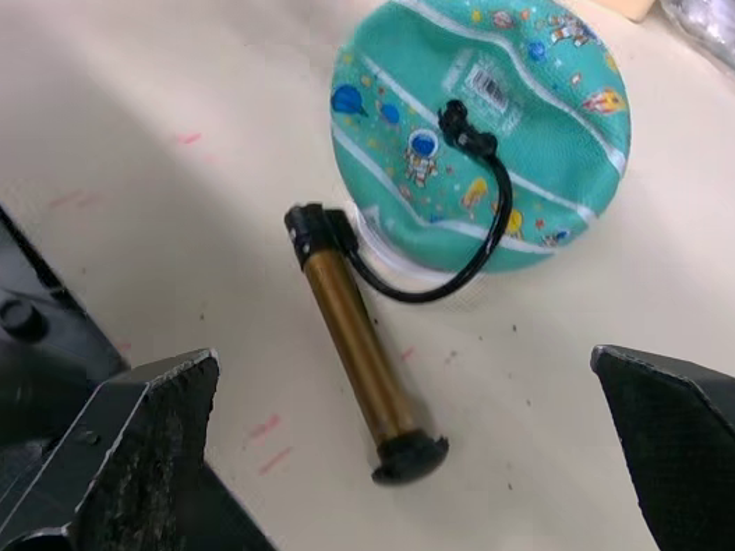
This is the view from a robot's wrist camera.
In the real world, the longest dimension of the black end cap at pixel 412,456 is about 42 millimeters.
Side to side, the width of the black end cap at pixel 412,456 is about 24 millimeters.
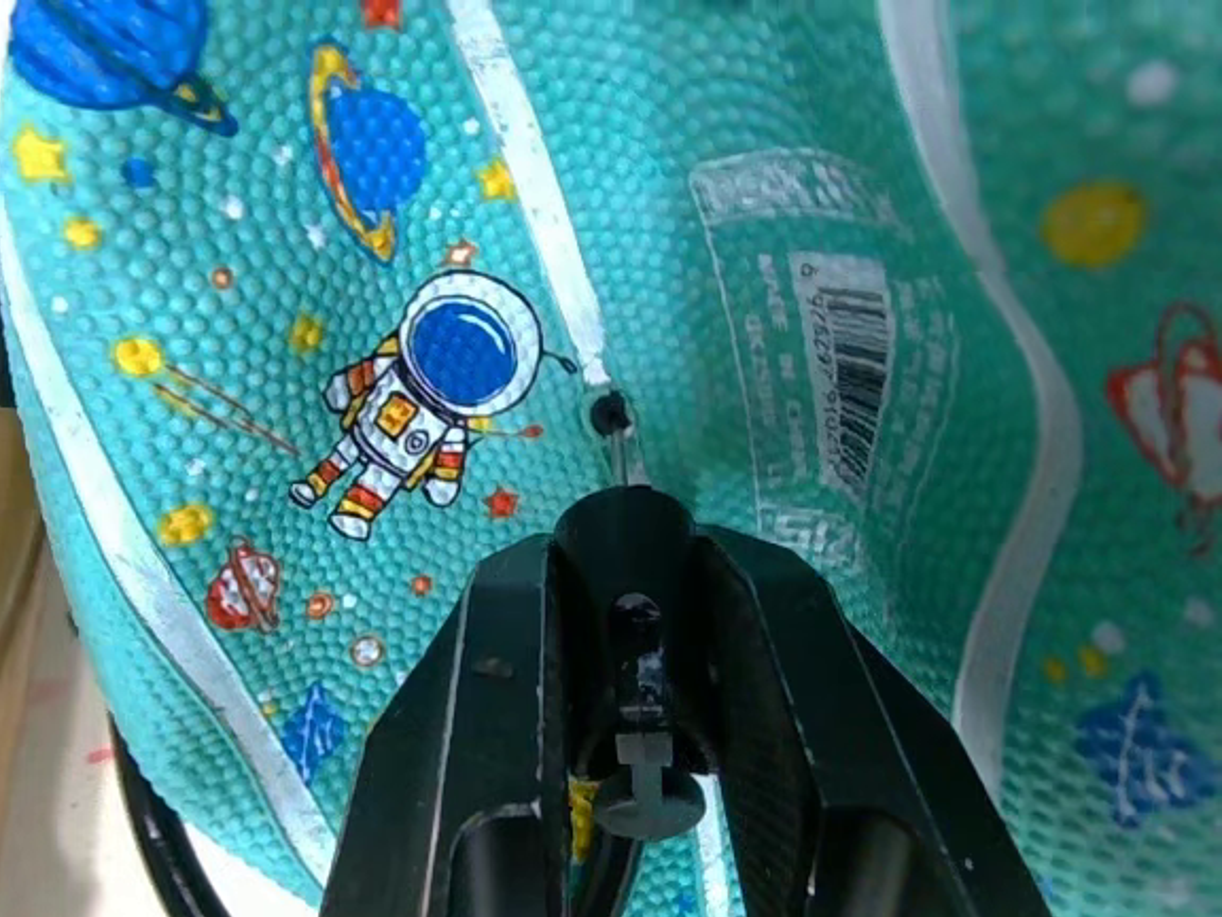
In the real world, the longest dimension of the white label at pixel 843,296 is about 26 millimeters.
